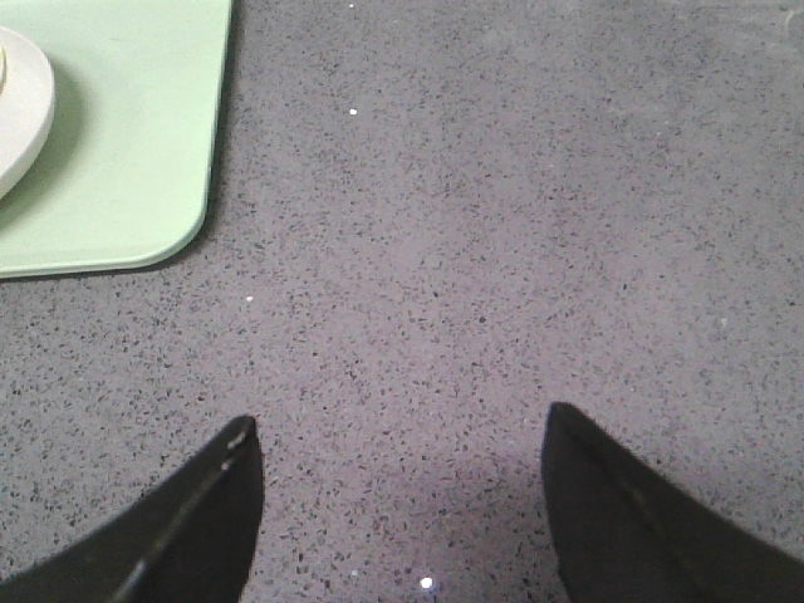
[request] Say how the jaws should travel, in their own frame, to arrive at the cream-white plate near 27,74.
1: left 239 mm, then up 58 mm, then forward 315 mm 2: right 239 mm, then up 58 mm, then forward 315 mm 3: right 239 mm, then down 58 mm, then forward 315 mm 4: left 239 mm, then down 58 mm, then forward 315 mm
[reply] 1
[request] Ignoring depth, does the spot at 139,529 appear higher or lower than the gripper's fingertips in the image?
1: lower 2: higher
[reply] 1
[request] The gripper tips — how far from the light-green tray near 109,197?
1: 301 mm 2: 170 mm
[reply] 1
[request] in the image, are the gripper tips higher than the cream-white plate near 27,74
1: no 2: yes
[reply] 1
